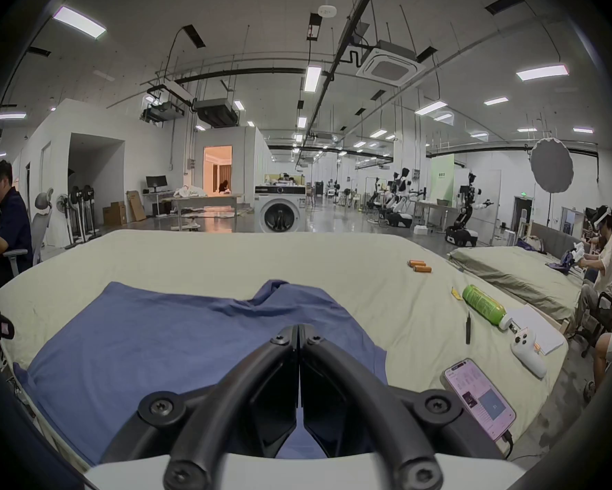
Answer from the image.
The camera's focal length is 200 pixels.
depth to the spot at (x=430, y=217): 5.341 m.
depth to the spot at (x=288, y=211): 2.282 m.
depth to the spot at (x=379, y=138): 7.465 m.
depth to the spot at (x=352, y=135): 7.683 m.
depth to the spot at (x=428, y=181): 6.181 m.
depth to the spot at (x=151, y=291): 0.419 m.
